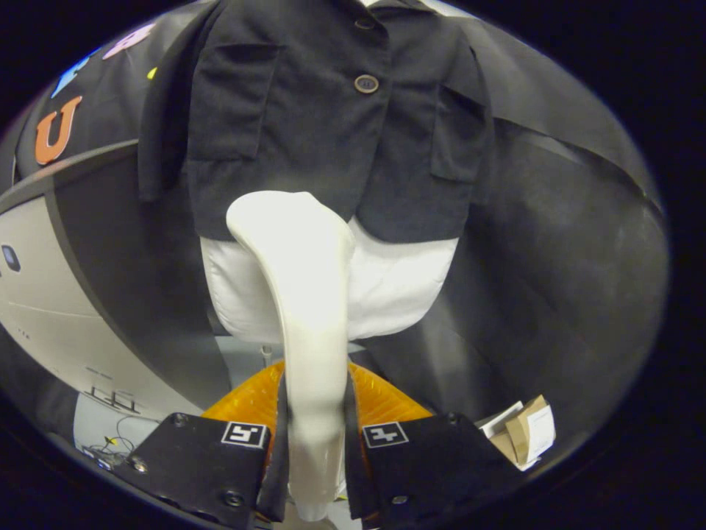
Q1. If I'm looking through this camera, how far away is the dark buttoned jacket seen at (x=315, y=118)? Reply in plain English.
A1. From the lens, the dark buttoned jacket seen at (x=315, y=118) is about 17.1 cm away.

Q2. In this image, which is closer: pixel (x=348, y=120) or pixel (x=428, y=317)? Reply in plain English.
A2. Of pixel (x=348, y=120) and pixel (x=428, y=317), the camera is closer to pixel (x=348, y=120).

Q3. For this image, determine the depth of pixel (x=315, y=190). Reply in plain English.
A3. The range from the camera to pixel (x=315, y=190) is 21.1 cm.

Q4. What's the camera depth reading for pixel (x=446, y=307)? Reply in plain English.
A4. Looking through the camera, pixel (x=446, y=307) is about 76.5 cm away.

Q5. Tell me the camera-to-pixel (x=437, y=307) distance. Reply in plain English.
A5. From the viewpoint of this photo, pixel (x=437, y=307) is 80.6 cm away.

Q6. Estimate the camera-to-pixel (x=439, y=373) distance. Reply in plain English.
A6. The z-distance from the camera to pixel (x=439, y=373) is 79.3 cm.

